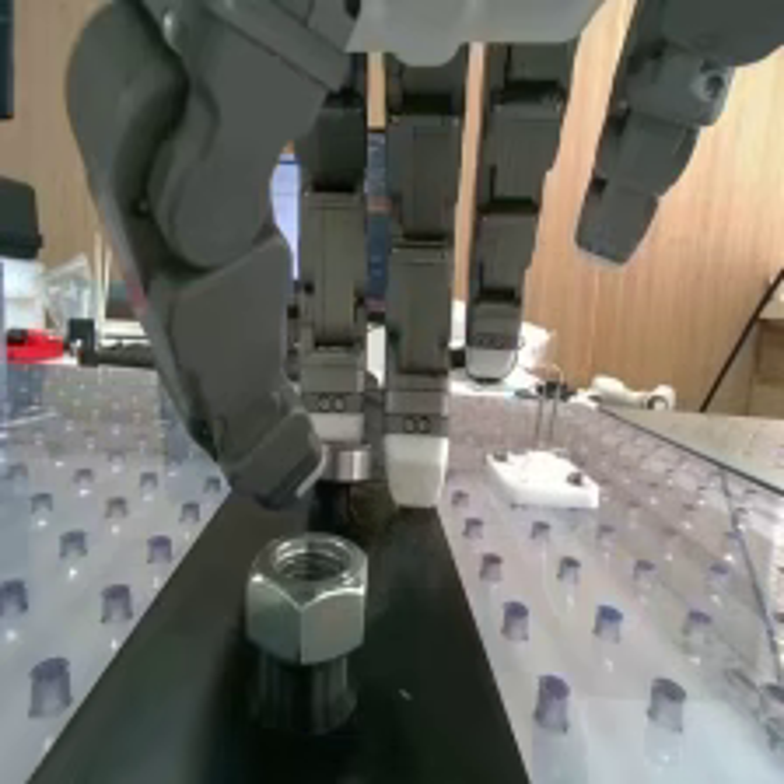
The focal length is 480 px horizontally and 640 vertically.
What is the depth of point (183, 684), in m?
0.079
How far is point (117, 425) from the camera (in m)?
0.249
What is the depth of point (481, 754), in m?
0.071
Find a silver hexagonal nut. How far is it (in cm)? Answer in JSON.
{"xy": [306, 593], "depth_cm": 7.0}
